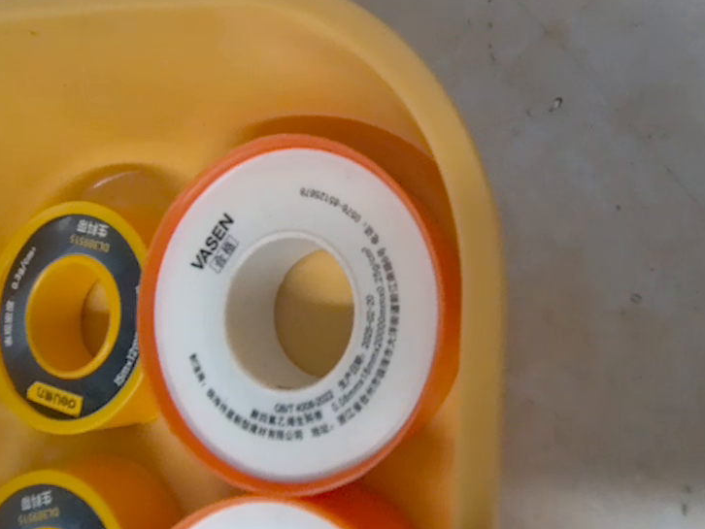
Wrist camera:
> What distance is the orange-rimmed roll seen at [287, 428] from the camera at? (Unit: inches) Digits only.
5
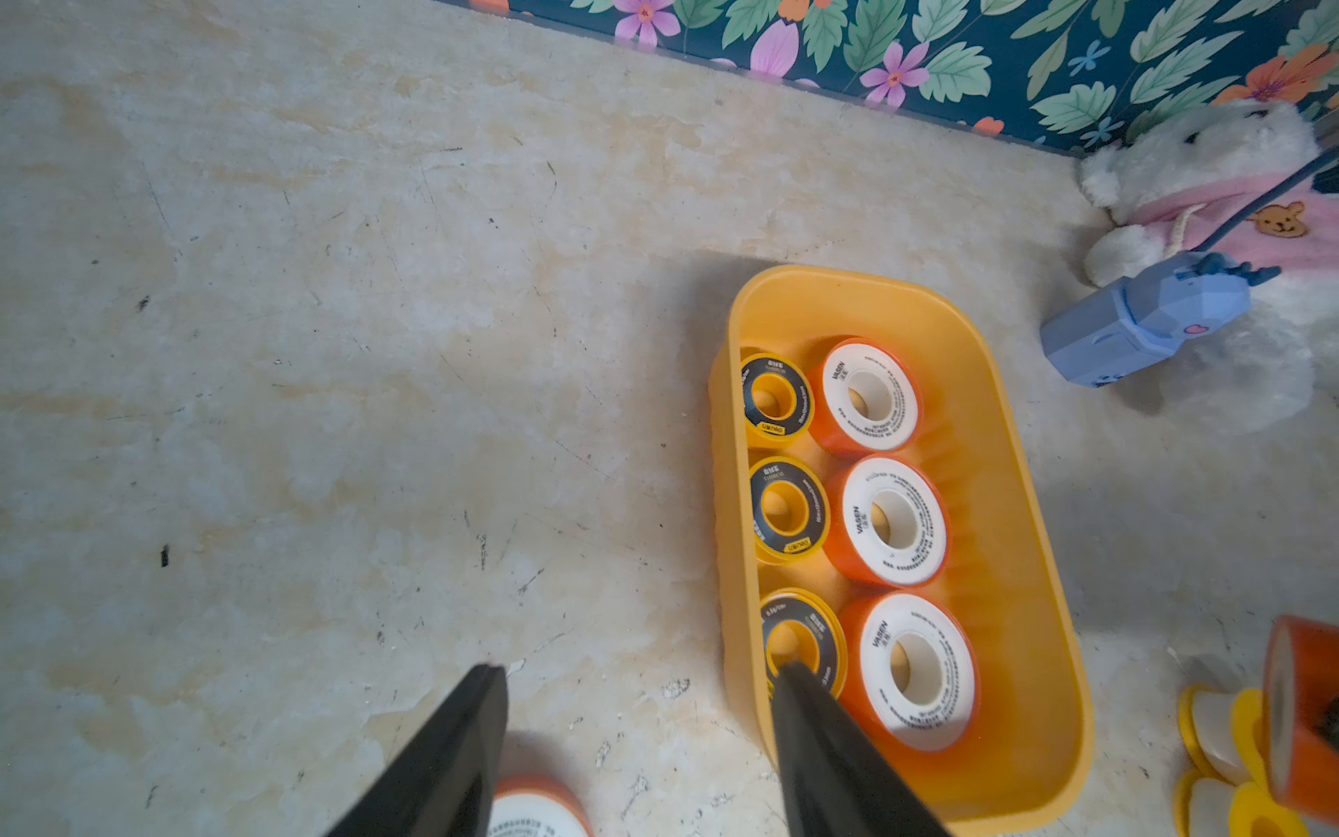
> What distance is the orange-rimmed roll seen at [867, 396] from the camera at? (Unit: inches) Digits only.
11
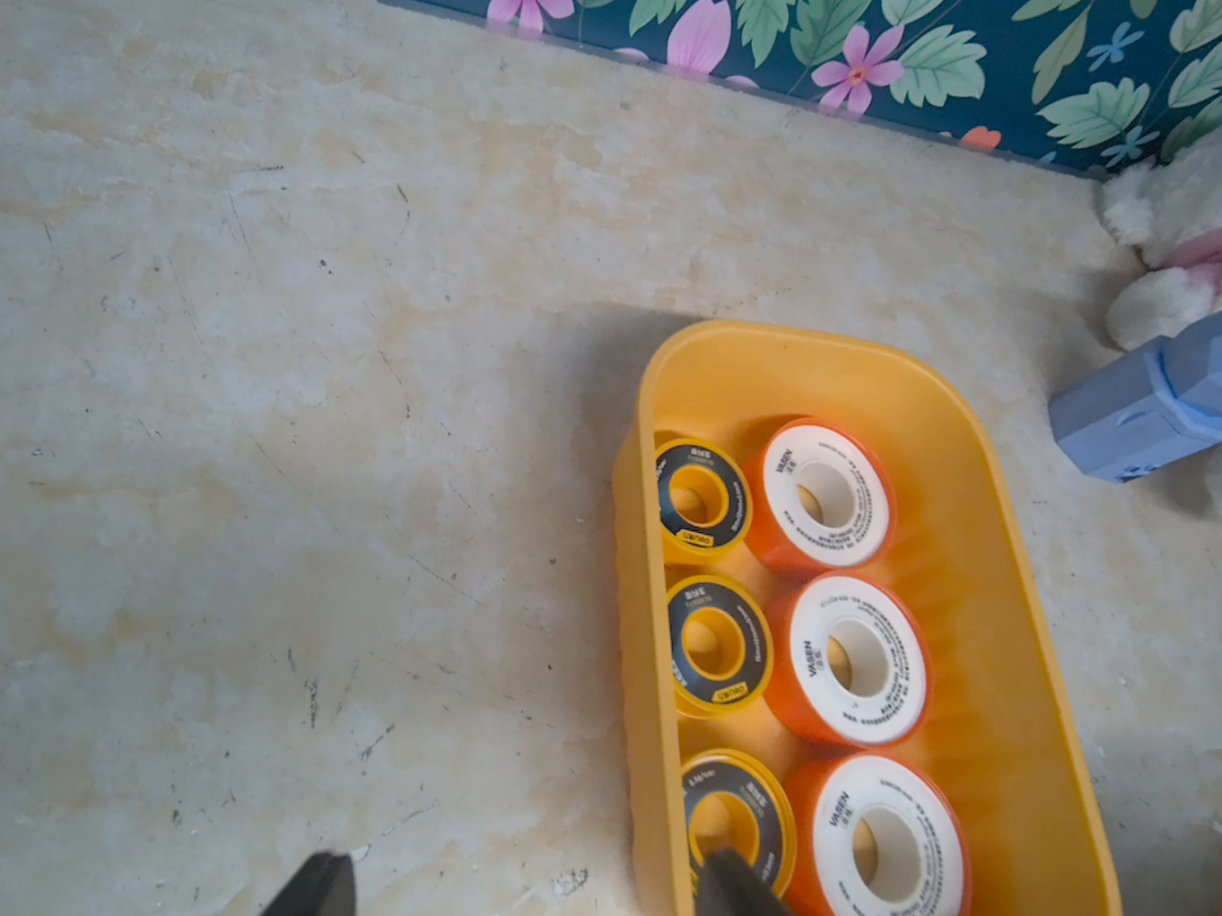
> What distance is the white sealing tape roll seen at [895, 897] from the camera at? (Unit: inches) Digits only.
9
